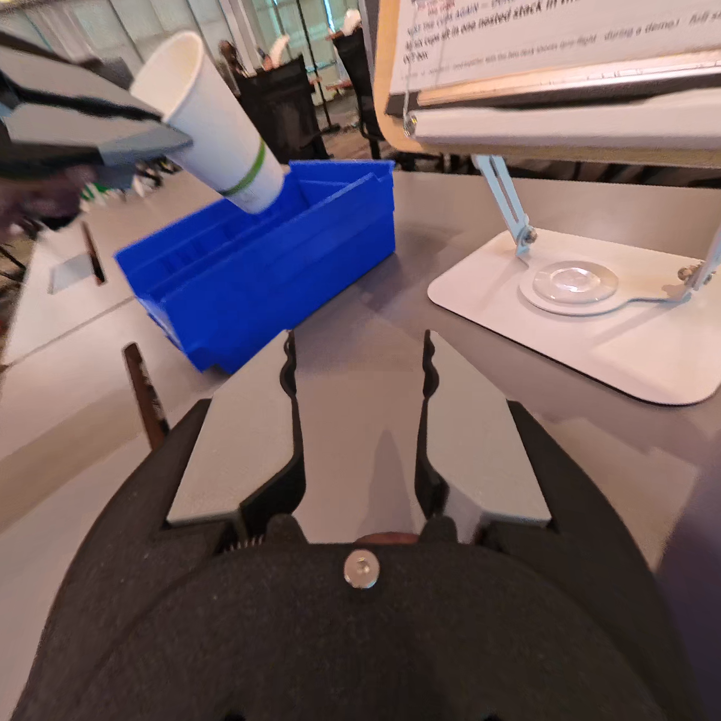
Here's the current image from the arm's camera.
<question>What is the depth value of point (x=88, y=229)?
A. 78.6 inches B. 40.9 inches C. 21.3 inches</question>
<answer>B</answer>
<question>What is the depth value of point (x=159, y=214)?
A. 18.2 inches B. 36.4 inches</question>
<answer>B</answer>
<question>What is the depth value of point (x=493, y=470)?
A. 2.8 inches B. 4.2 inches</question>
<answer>A</answer>
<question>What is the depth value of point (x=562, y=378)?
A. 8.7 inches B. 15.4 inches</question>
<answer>A</answer>
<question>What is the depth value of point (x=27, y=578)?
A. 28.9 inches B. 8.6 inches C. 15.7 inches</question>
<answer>B</answer>
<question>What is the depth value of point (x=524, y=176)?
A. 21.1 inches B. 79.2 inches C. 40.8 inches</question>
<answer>B</answer>
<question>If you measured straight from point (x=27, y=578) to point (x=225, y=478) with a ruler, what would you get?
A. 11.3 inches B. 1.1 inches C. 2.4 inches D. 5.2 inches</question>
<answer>A</answer>
